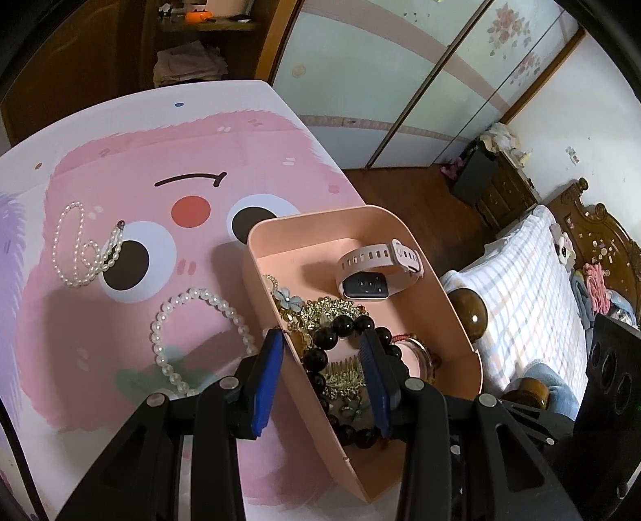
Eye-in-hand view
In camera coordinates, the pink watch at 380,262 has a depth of 0.154m.
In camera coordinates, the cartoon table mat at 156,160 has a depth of 0.196m.
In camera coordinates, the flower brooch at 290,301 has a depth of 0.165m.
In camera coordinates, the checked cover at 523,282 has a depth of 0.708m.
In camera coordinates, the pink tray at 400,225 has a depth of 0.197m.
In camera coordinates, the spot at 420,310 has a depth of 0.197m.
